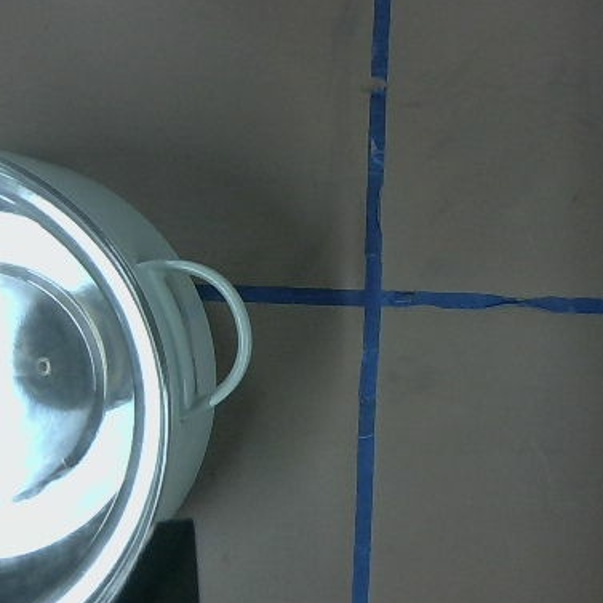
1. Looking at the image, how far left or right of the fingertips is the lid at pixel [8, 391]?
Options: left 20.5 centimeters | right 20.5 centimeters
left 20.5 centimeters
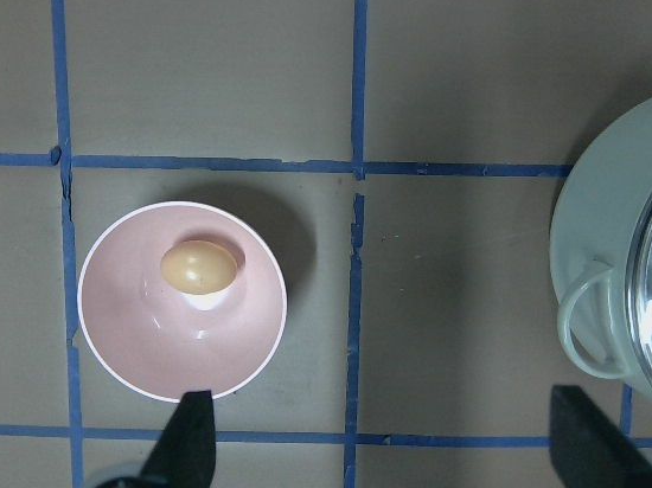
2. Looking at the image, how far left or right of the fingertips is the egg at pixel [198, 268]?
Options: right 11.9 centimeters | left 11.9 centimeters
left 11.9 centimeters
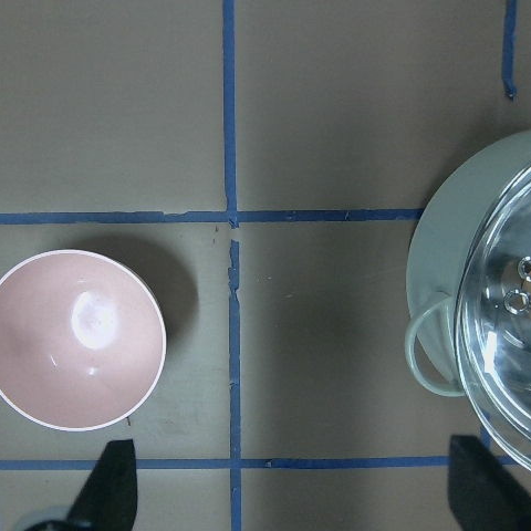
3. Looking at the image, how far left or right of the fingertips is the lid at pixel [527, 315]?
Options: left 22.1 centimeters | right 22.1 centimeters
right 22.1 centimeters
